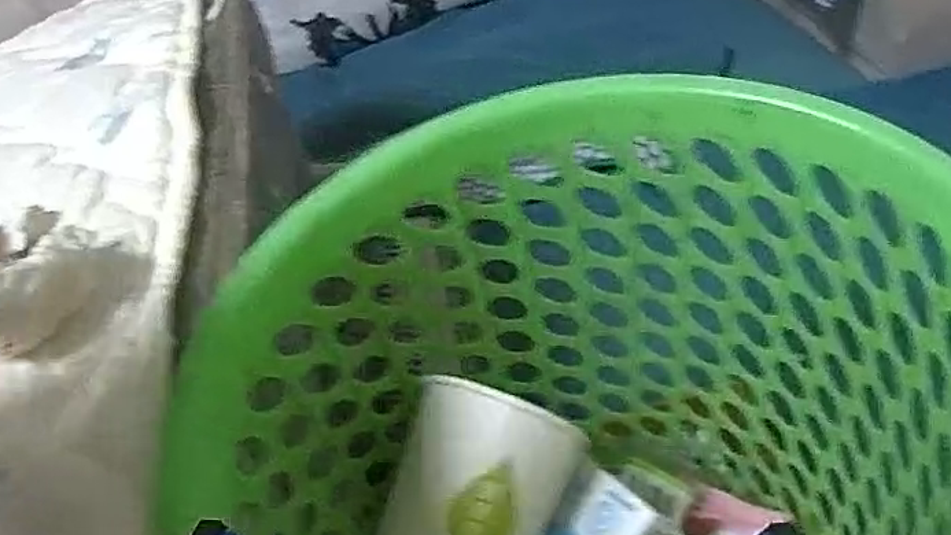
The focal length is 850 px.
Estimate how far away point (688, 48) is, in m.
0.932
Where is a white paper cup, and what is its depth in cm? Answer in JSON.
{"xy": [483, 473], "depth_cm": 28.6}
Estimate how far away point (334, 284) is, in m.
0.283
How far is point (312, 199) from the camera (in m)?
0.279
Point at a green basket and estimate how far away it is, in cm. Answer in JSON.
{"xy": [765, 288], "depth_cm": 33.4}
